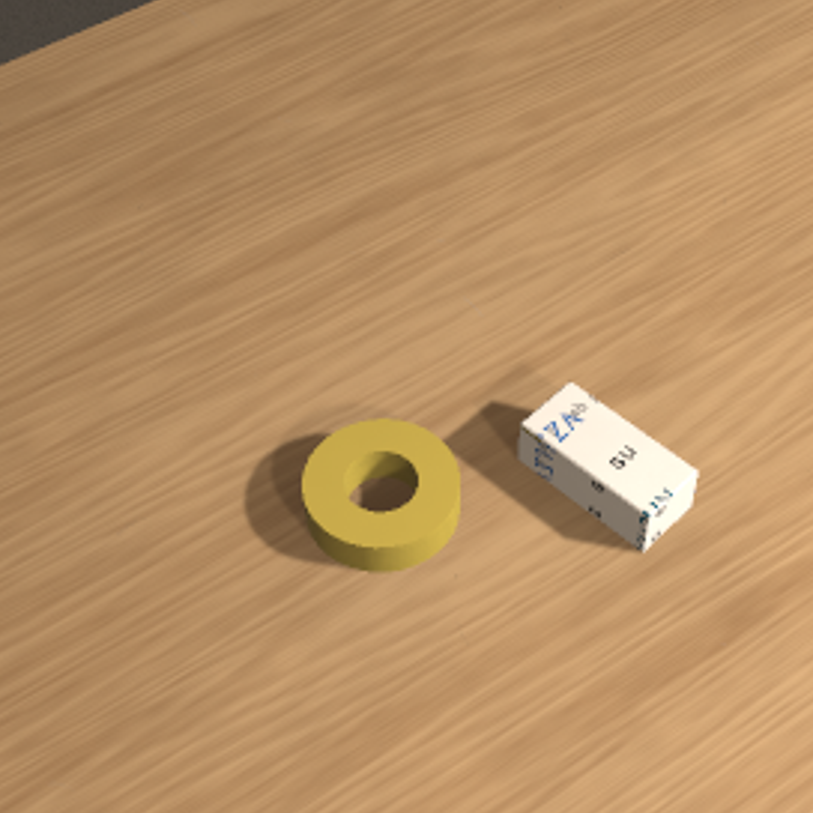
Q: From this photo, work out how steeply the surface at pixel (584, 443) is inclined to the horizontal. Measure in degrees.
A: 1
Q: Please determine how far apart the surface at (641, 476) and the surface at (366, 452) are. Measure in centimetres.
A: 12
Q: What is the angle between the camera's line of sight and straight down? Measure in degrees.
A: 38
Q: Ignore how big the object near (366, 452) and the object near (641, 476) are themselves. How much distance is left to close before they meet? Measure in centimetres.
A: 3
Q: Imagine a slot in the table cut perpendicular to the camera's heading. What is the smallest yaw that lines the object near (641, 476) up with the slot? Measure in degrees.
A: 45
